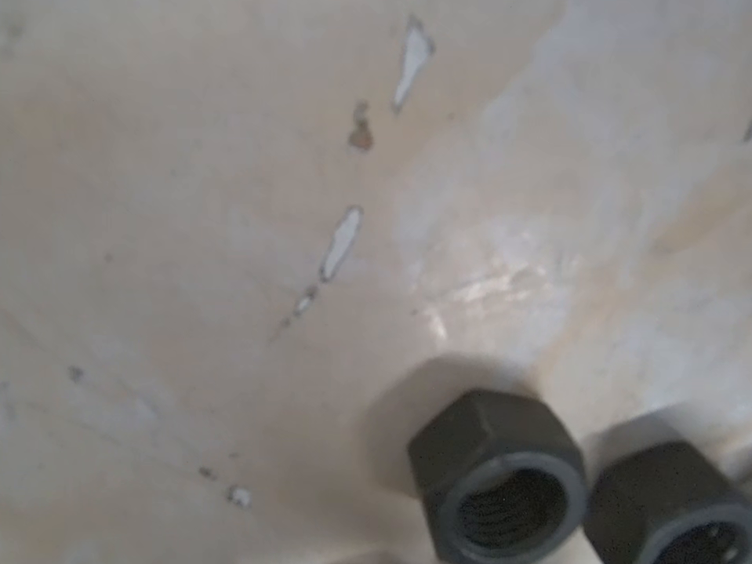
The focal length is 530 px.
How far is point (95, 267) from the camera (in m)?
0.068
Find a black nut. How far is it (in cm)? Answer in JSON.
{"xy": [499, 463], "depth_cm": 7.1}
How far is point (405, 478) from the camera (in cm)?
8.8
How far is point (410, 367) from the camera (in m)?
0.079
